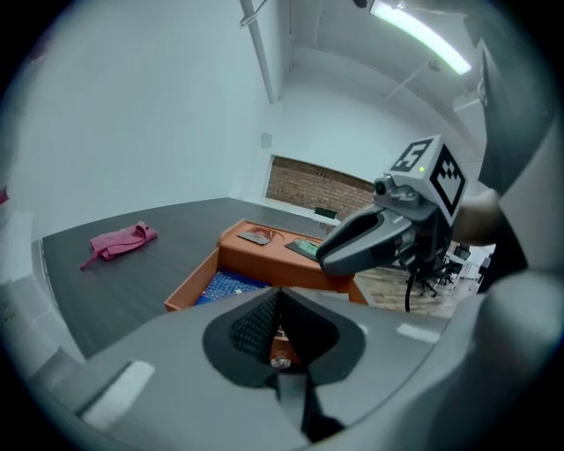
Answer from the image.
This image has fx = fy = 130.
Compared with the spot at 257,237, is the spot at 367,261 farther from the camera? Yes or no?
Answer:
no
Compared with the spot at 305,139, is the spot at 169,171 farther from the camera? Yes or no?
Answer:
no
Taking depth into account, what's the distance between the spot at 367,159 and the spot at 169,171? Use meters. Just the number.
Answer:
2.18
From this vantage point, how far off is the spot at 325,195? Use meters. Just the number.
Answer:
1.89
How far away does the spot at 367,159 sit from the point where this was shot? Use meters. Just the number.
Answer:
1.58
